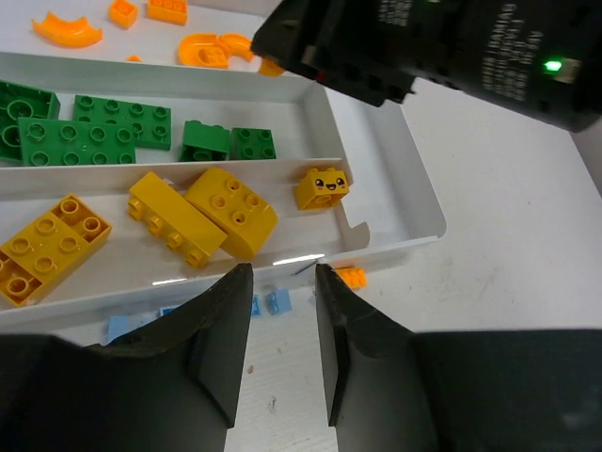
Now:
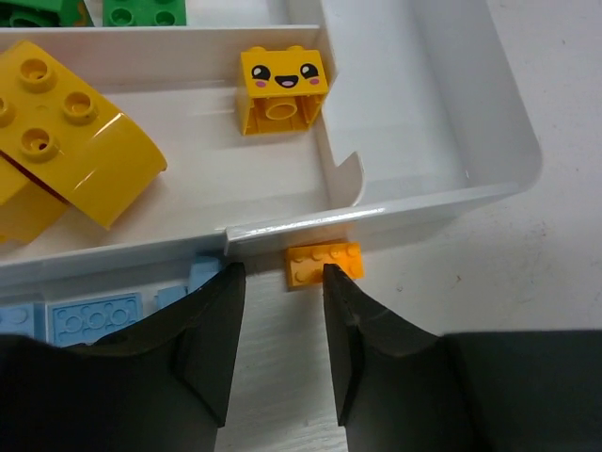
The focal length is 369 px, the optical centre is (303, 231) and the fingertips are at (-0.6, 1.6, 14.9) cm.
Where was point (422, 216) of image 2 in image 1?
[394, 253]
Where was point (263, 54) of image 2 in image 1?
[319, 173]
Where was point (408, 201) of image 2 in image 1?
[385, 246]
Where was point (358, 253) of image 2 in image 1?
[363, 273]
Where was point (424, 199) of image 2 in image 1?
[392, 245]
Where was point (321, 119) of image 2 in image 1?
[340, 202]
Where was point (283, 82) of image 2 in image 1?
[329, 187]
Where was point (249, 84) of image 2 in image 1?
[315, 188]
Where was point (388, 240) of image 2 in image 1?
[374, 267]
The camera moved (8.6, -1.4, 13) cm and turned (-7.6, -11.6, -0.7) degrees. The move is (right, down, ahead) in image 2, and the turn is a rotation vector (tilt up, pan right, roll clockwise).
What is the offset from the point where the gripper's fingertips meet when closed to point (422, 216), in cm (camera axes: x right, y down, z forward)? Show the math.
Same point in image 1: (394, 253)
Lens distortion: small
Corrected for the turn = (394, 253) rotated by (7.6, 11.6, 0.7) degrees = (479, 205)
Parallax in x = 479 - 422 = 57 px
Pixels from centre = 479 - 303 = 176 px
Depth = (focal length × move right - pixels from centre × move ahead) / parallax = (369 × 8.6 - 176 × 13) / 57 = (3173.4 - 2288) / 57 = 885.4 / 57 = 15.5 cm
Right of the camera = (x - centre x) × depth / focal length = (422 - 303) × 15.5 / 369 = 5.0 cm
Down from the camera = (y - centre y) × depth / focal length = (216 - 231) × 15.5 / 369 = -0.6 cm
Offset = (right, down, depth) - fingertips = (5.0, -0.6, 15.5) - (-0.6, 1.6, 14.9) = (5.6, -2.2, 0.6) cm
Between the fingers? no
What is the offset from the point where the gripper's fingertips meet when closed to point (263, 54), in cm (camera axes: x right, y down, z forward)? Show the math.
Same point in image 1: (319, 173)
Lens distortion: small
Corrected for the turn = (319, 173) rotated by (7.6, 11.6, 0.7) degrees = (398, 119)
Parallax in x = 398 - 263 = 135 px
Pixels from centre = 398 - 303 = 95 px
Depth = (focal length × move right - pixels from centre × move ahead) / parallax = (369 × 8.6 - 95 × 13) / 135 = (3173.4 - 1235) / 135 = 1938.4 / 135 = 14.4 cm
Right of the camera = (x - centre x) × depth / focal length = (263 - 303) × 14.4 / 369 = -1.6 cm
Down from the camera = (y - centre y) × depth / focal length = (54 - 231) × 14.4 / 369 = -6.9 cm
Offset = (right, down, depth) - fingertips = (-1.6, -6.9, 14.4) - (-0.6, 1.6, 14.9) = (-1.0, -8.5, -0.5) cm
Between the fingers? no
